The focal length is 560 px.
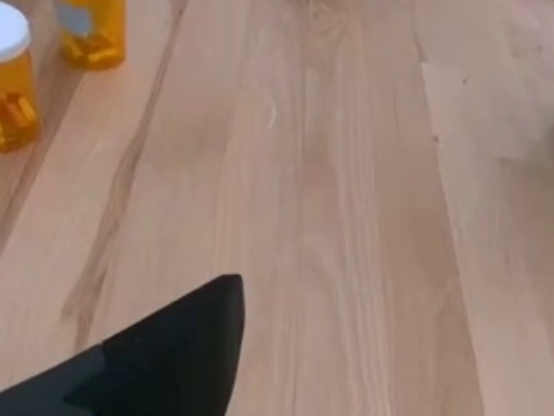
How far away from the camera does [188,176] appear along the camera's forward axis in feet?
1.070

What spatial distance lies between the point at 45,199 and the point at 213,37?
178 mm

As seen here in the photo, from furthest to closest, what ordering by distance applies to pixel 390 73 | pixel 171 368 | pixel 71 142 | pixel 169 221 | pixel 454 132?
pixel 390 73, pixel 454 132, pixel 71 142, pixel 169 221, pixel 171 368

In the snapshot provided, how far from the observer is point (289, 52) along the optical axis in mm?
417

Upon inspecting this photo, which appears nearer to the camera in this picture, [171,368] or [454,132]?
[171,368]

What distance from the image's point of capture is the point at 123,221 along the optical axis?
30.0 centimetres

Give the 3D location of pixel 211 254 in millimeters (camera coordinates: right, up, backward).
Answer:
(-33, -24, -296)

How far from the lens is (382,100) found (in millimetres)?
401

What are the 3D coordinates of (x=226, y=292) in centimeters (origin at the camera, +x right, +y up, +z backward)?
(-0.8, -1.5, -9.9)

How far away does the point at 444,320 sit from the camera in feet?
0.956

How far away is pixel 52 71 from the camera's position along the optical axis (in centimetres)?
36.2

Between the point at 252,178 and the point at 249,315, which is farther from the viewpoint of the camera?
the point at 252,178

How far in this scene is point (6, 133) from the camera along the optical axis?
0.309 meters

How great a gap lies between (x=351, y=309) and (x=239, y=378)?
0.067 m

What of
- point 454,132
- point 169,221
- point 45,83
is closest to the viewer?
point 169,221

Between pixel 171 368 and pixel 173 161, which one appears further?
pixel 173 161

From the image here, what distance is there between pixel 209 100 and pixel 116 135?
0.064 m

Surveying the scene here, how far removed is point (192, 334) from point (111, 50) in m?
0.318

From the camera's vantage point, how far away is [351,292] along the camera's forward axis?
0.294 meters

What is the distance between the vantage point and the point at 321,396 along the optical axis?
0.256 metres

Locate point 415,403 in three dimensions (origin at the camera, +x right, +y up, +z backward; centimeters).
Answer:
(6.6, -9.2, -26.0)

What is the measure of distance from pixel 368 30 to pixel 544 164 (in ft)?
0.592

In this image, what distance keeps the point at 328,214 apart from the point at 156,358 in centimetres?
25.6
